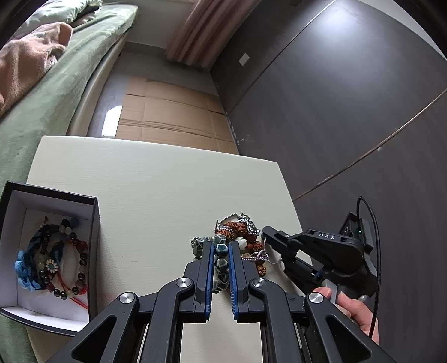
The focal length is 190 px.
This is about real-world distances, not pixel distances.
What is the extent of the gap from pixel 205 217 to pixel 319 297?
0.626ft

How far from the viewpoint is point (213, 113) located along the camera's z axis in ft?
3.86

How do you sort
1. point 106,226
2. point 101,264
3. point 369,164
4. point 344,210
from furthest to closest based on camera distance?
point 344,210
point 369,164
point 106,226
point 101,264

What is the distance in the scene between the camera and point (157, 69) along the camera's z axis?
45.43 inches

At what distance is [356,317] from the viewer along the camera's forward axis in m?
0.12

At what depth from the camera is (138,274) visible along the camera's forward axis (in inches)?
6.26

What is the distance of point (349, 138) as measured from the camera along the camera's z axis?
54.3cm

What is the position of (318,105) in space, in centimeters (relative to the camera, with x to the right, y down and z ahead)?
(39.7, -32.7, 65.4)

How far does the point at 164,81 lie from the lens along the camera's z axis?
1.12 metres

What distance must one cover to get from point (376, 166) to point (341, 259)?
0.49 metres

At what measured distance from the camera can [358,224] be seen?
0.21 metres

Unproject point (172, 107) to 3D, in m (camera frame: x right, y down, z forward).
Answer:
(-0.297, -0.443, 1.008)

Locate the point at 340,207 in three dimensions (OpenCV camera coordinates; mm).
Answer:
(420, 84, 558)

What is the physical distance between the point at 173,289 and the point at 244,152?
3.311 feet

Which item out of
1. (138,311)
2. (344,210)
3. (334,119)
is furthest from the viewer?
(334,119)

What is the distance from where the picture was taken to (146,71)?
1083 mm

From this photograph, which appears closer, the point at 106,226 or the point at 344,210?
the point at 106,226

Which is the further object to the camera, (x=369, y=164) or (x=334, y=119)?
(x=334, y=119)

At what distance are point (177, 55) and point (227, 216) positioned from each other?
1.49 meters

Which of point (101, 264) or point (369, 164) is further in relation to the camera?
point (369, 164)

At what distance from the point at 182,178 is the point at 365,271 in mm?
263

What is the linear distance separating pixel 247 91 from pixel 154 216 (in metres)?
1.07

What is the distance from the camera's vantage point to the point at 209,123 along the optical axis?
43.36 inches
